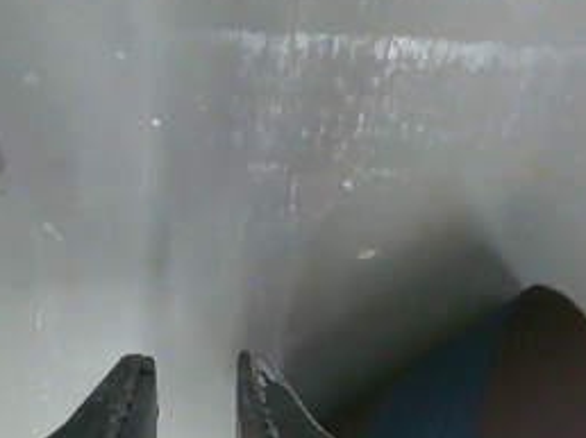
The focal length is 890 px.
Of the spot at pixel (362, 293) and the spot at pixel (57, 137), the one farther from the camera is the spot at pixel (362, 293).
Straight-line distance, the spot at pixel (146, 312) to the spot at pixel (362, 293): 4 cm.
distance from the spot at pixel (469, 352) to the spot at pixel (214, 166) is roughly 6 cm
